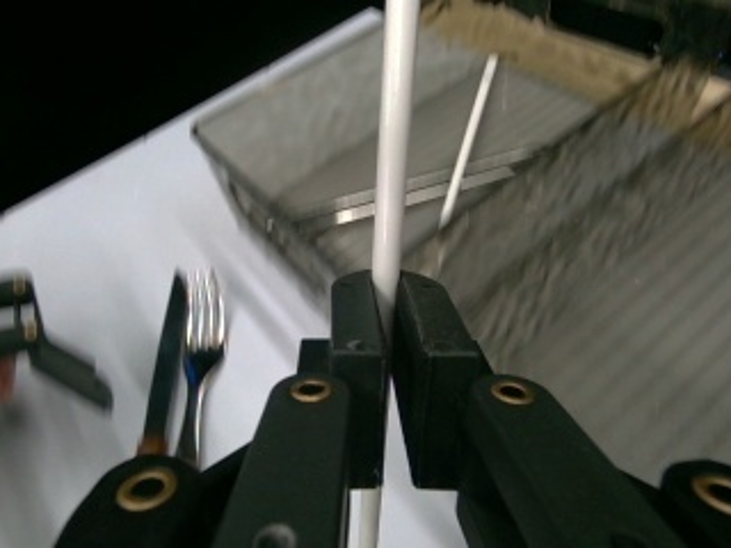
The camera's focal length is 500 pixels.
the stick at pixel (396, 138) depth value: 3.4 in.
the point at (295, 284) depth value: 11.0 in.
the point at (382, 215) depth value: 3.6 in.
